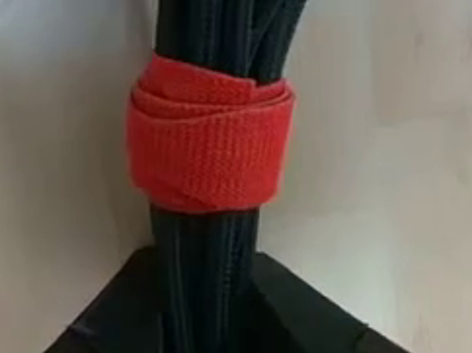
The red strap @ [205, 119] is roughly 0.8 inches across.
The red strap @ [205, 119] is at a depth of 3.1 inches.
